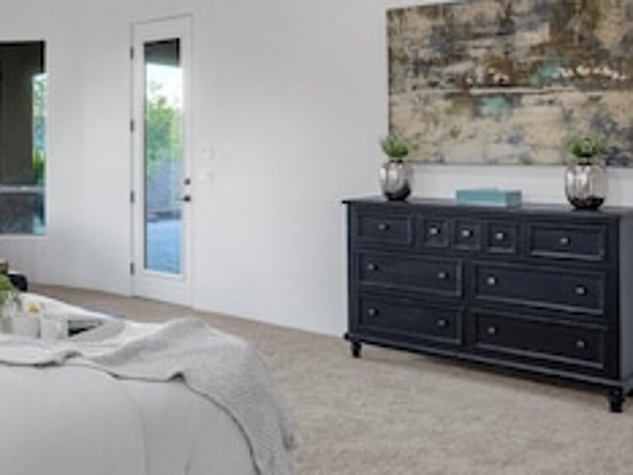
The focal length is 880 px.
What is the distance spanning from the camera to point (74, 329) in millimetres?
3008

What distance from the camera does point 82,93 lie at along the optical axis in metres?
7.55

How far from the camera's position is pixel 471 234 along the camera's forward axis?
193 inches

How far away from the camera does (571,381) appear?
4732mm

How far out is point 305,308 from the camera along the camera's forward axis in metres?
6.22

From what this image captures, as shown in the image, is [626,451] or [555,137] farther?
[555,137]

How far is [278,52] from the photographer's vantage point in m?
6.16

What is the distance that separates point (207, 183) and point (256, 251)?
69 centimetres

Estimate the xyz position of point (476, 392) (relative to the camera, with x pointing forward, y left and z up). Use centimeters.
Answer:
(482, -79, -77)

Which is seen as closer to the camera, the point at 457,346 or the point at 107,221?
the point at 457,346

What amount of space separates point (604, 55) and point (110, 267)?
174 inches

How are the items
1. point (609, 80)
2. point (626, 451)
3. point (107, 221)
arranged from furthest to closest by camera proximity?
1. point (107, 221)
2. point (609, 80)
3. point (626, 451)

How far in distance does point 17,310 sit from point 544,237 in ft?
9.05

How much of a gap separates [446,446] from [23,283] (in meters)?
3.13

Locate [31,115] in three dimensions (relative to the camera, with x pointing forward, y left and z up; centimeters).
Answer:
(792, 267, 113)

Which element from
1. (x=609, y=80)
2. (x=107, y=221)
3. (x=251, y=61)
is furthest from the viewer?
(x=107, y=221)

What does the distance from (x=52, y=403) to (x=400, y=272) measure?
11.0 ft

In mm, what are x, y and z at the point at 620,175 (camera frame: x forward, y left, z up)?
(4884, -1560, 346)

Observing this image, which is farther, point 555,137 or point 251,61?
point 251,61

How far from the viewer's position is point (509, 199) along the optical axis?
4990 mm

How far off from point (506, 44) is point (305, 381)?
2191 mm

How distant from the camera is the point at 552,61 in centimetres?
498

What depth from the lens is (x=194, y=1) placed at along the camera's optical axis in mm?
6631
